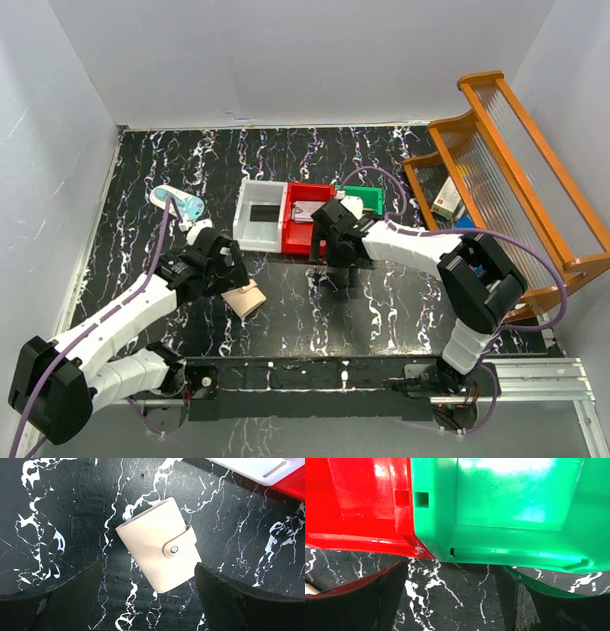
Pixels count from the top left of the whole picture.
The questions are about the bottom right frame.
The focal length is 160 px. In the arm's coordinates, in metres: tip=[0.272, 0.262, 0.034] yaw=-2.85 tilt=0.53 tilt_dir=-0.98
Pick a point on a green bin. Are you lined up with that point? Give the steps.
Green bin: pixel (506, 511)
Where the gripper would land: (453, 556)
Offset right in the image ≈ 0.050 m
Offset up in the image ≈ 0.049 m
Image right, in the arm's axes = (cos(yaw), sin(yaw)) = (cos(-2.85), sin(-2.85)) = (-0.958, -0.287)
Image up, in the arm's axes = (-sin(yaw), cos(yaw)) = (0.287, -0.958)
Move = offset right × image right + offset up × image up = 0.050 × (-0.958, -0.287) + 0.049 × (0.287, -0.958) = (-0.034, -0.061) m
Goal = tip + move = (0.272, 0.262) + (-0.034, -0.061) = (0.238, 0.201) m
Length of the move = √((-0.034)² + (-0.061)²) = 0.070 m
Lined up (within 0.02 m)? 0.070 ≥ 0.02, so no
